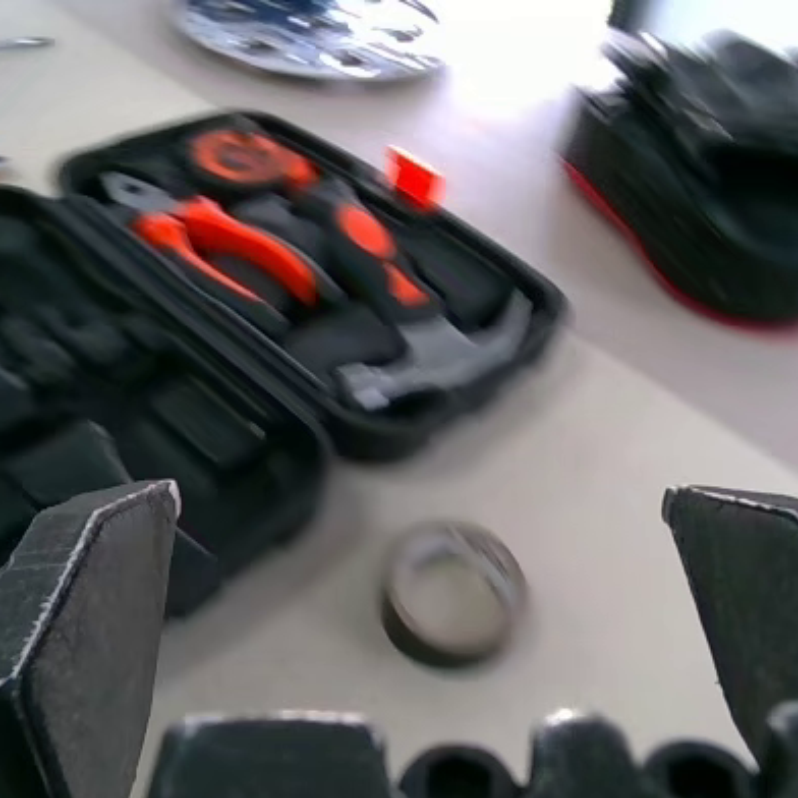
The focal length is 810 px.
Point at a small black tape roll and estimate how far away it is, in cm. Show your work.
Position in the image: (452, 591)
Edge pixels: (381, 594), (528, 594)
Apparent size = 528 − 381 = 147 px
Physical size ≈ 4.9 cm
Distance from the camera = focal length × physical size ÷ apparent size = 810 × 4.9 ÷ 147 = 27.0 cm
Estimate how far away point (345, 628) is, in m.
0.255
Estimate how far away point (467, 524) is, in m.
0.280
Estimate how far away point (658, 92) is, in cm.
40.6
